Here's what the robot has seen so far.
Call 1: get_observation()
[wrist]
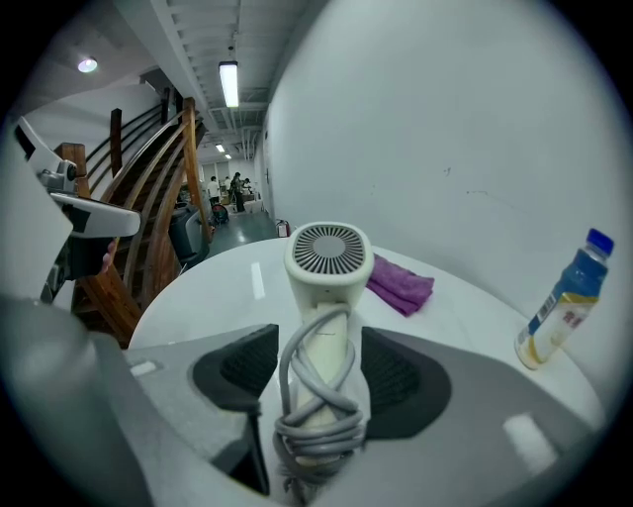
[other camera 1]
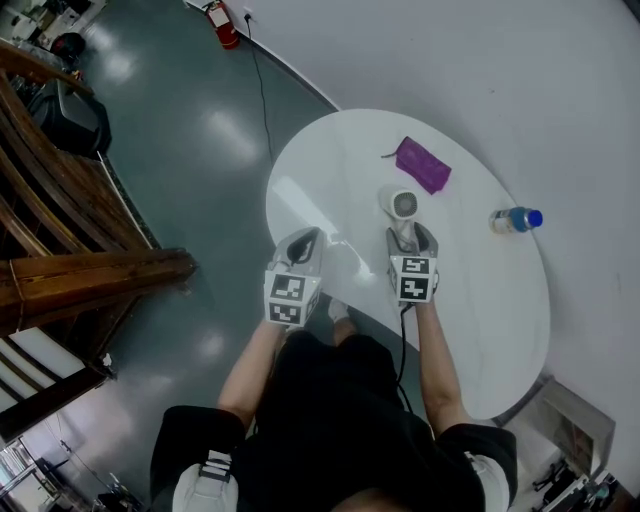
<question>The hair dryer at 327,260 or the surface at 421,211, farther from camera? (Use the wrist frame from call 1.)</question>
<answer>surface at 421,211</answer>
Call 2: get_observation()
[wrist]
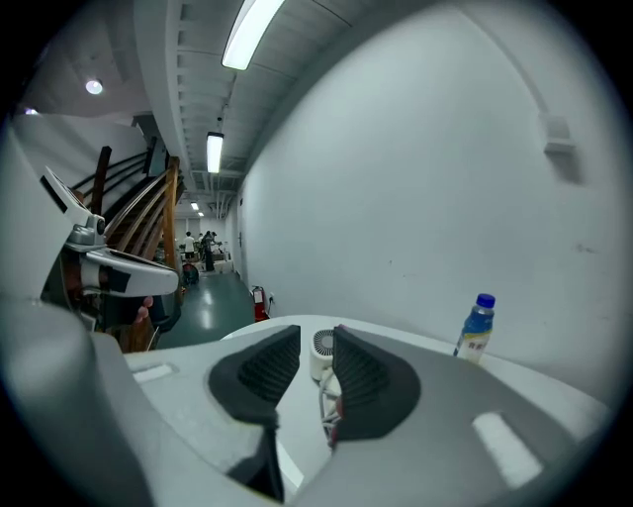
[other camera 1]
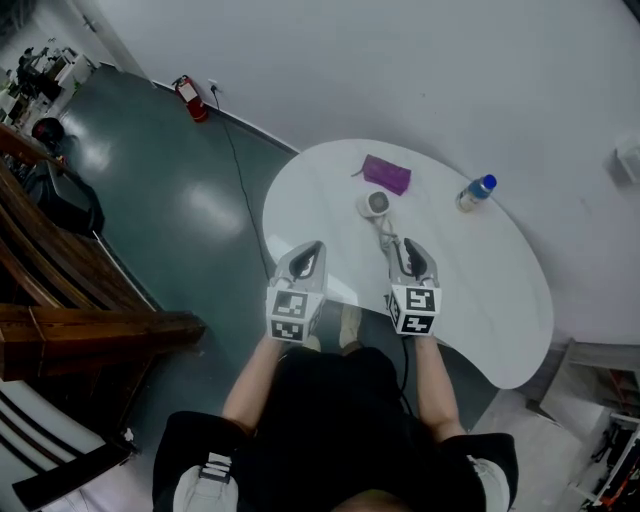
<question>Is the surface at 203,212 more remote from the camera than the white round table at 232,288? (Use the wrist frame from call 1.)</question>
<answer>Yes.</answer>
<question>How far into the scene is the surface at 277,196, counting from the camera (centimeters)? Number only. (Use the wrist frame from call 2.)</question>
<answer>130</answer>
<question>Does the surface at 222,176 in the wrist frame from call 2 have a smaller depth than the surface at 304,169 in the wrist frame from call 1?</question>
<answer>No.</answer>
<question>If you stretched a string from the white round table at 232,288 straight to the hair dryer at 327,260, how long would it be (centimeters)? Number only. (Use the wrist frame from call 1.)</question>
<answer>23</answer>
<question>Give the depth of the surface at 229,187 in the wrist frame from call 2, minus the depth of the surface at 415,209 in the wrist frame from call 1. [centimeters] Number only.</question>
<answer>314</answer>
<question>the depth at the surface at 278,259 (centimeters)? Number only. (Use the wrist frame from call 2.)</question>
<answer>134</answer>
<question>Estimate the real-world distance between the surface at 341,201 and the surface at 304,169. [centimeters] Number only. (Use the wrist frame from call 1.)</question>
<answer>57</answer>
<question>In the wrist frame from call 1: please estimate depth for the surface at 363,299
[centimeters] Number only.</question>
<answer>23</answer>
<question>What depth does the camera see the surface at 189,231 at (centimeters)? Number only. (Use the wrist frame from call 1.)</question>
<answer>137</answer>
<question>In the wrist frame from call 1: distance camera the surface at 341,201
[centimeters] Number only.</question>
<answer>69</answer>
